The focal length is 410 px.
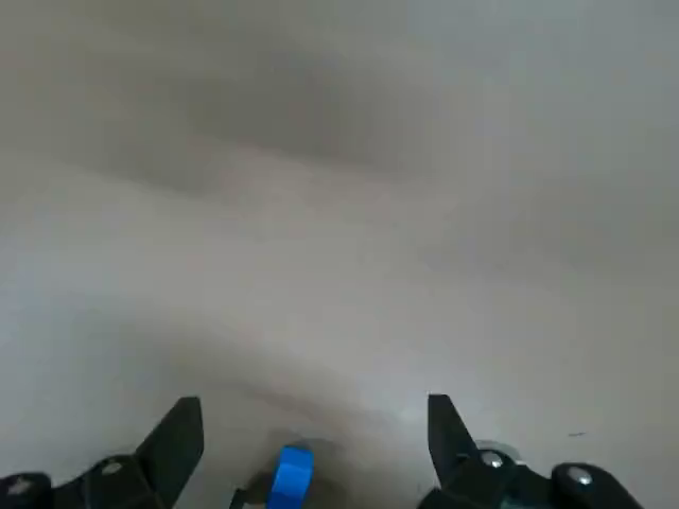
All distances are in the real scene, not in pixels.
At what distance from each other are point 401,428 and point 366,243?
12.3cm

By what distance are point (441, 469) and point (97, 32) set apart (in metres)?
0.267

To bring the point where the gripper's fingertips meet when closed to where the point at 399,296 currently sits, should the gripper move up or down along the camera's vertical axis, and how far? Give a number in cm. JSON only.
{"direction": "up", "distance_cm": 3.0}

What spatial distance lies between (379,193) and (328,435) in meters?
0.156

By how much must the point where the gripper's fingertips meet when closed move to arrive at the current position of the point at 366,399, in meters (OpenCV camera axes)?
(0.025, 0.036, 0.105)

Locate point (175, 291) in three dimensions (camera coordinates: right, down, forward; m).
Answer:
(-0.100, 0.021, 0.247)

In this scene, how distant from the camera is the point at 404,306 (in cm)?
25.3

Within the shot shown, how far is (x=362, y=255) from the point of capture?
0.246m

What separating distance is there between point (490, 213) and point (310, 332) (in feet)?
0.427

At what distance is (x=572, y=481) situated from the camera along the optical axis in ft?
0.290

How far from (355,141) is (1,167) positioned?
0.663 feet

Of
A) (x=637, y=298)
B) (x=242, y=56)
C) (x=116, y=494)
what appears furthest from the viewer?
(x=637, y=298)

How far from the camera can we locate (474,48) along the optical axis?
22.8 centimetres

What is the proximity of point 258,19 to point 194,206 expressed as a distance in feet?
0.358

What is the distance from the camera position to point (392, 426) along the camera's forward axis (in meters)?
0.264

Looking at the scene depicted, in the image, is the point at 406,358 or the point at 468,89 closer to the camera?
the point at 468,89

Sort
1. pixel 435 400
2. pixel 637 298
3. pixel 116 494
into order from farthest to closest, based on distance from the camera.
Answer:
pixel 637 298 → pixel 435 400 → pixel 116 494

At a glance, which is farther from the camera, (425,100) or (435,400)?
(425,100)

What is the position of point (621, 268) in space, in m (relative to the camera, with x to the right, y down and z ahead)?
(0.172, 0.008, 0.250)

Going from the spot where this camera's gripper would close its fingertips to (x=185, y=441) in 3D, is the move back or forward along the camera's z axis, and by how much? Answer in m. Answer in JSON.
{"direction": "back", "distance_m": 0.029}

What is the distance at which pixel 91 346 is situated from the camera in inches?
9.82

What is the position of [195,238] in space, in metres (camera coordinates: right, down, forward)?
(-0.086, -0.011, 0.243)

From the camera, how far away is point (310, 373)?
0.844ft

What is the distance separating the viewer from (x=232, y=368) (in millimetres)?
255

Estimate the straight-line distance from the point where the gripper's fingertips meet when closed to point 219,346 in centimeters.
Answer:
11.8

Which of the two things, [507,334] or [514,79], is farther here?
[507,334]

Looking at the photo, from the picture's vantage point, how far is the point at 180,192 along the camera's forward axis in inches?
9.34
